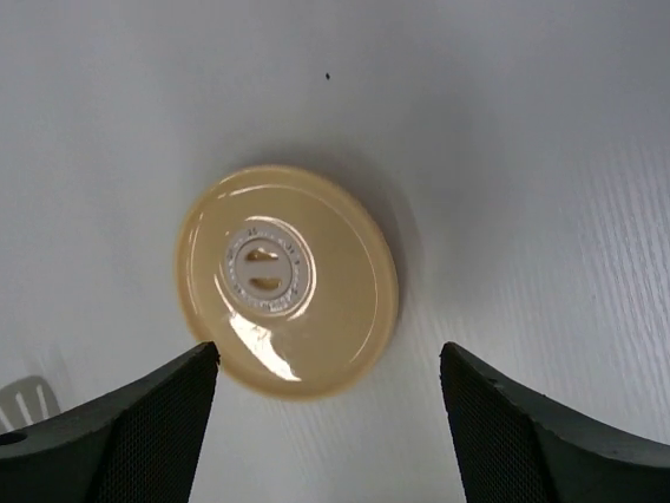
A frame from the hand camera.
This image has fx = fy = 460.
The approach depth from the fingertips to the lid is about 0.073 meters.
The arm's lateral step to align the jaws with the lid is 0.021 meters left.
